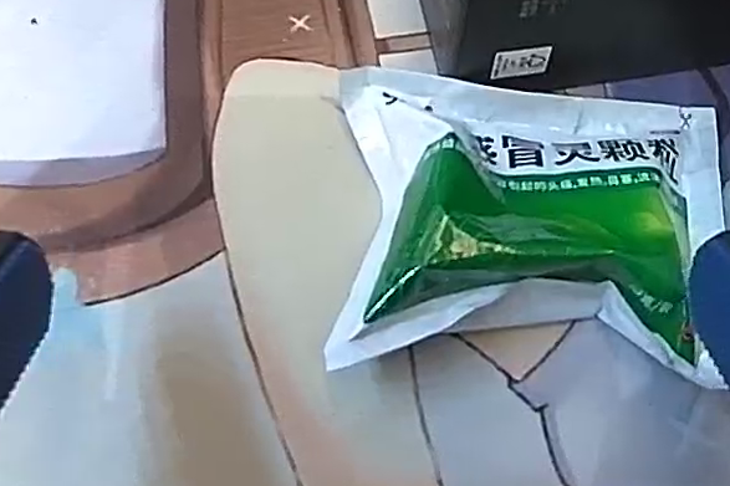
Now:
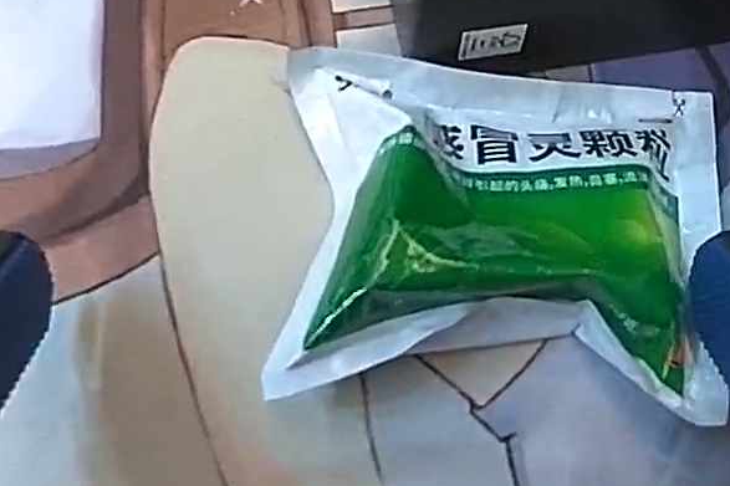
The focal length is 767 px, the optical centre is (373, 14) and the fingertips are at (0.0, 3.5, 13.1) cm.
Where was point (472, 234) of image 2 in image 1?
[508, 223]
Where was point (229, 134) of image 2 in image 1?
[286, 145]
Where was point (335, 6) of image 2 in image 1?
[377, 33]
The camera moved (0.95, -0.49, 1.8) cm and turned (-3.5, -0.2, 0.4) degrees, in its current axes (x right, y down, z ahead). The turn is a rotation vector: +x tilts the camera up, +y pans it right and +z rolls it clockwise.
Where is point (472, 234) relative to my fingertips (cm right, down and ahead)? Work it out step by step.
Same point in image 1: (508, 223)
Lens distortion: small
Without the rotation = (508, 223) rotated by (3.5, 0.2, -0.4) degrees = (510, 173)
Parallax in y = 173 - 234 = -61 px
Pixels from centre = 173 - 14 = 159 px
Depth = (focal length * move down - pixels from centre * move ahead) / parallax = (767 * (-0.49) - 159 * 1.8) / (-61) = (-375.83 - 286.2) / (-61) = -662.03 / (-61) = 10.9 cm
Right of the camera = (x - centre x) * depth / focal length = (472 - 373) * 10.9 / 767 = 1.4 cm
Down from the camera = (y - centre y) * depth / focal length = (234 - 14) * 10.9 / 767 = 3.1 cm
From the fingertips = (right, down, depth) - fingertips = (1.4, 3.1, 10.9) - (0.0, 3.5, 13.1) = (1.4, -0.4, -2.2) cm
Is that point where the fingertips would close? yes
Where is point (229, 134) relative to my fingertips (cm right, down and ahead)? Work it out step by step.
Same point in image 1: (286, 145)
Lens distortion: small
Without the rotation = (286, 145) rotated by (3.5, 0.2, -0.4) degrees = (290, 98)
Parallax in x = 290 - 229 = 61 px
Pixels from centre = 290 - 373 = -83 px
Depth = (focal length * move right - pixels from centre * move ahead) / parallax = (767 * 0.95 - (-83) * 1.8) / 61 = (728.65 - (-149.4)) / 61 = 878.05 / 61 = 14.4 cm
Right of the camera = (x - centre x) * depth / focal length = (229 - 373) * 14.4 / 767 = -2.7 cm
Down from the camera = (y - centre y) * depth / focal length = (134 - 14) * 14.4 / 767 = 2.3 cm
From the fingertips = (right, down, depth) - fingertips = (-2.7, 2.3, 14.4) - (0.0, 3.5, 13.1) = (-2.7, -1.2, 1.3) cm
Is that point where the fingertips would close? no
